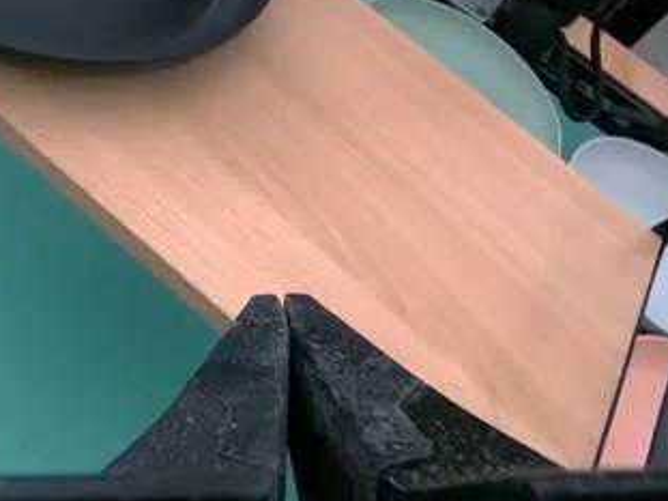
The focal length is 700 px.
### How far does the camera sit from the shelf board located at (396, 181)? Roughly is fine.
around 30 cm

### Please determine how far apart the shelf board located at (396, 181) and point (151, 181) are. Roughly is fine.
around 11 cm

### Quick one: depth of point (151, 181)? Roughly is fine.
around 24 cm

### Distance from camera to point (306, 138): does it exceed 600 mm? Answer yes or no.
no

